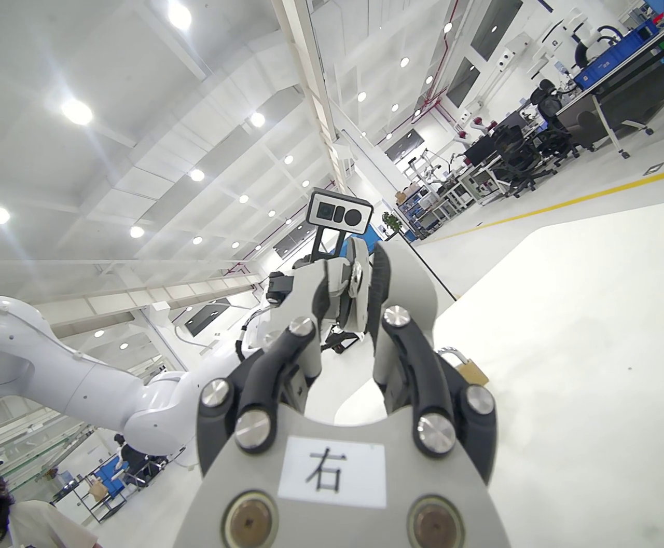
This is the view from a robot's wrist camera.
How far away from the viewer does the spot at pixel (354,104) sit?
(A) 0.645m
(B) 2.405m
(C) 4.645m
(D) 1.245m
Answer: (C)
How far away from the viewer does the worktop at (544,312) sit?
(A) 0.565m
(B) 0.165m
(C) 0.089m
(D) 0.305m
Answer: (D)
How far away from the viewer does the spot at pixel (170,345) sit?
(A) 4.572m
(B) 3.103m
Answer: (A)
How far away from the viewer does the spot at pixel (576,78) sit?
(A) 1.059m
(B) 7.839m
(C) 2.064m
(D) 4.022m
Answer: (C)
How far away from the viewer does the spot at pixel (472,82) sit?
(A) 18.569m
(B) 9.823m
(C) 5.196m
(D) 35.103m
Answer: (C)
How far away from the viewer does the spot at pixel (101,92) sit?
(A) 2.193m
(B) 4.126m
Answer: (A)
